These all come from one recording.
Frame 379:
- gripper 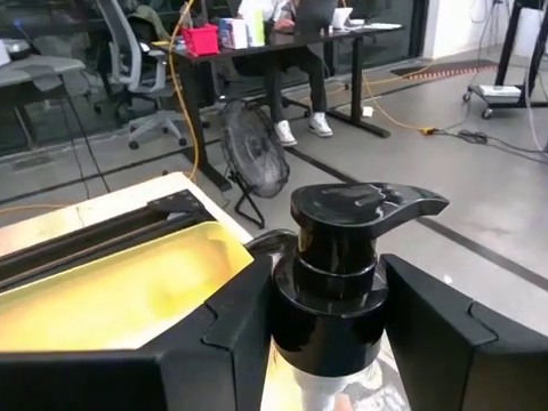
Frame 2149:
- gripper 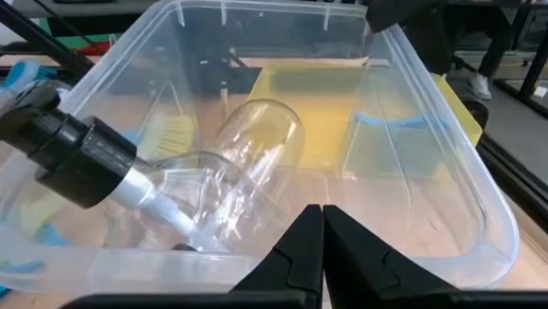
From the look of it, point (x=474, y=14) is 2.39 m from the camera.
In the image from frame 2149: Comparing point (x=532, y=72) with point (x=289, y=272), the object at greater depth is point (x=532, y=72).
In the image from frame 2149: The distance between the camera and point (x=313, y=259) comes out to 0.07 m.
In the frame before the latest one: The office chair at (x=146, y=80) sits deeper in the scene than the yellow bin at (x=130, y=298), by 2.34 m.
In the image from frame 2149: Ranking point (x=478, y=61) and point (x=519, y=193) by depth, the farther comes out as point (x=478, y=61).
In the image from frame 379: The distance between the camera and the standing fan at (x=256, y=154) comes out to 2.02 m.
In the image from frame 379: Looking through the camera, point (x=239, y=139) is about 2.02 m away.
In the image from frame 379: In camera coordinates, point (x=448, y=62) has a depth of 4.68 m.
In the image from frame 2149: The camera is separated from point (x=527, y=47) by 3.37 m.
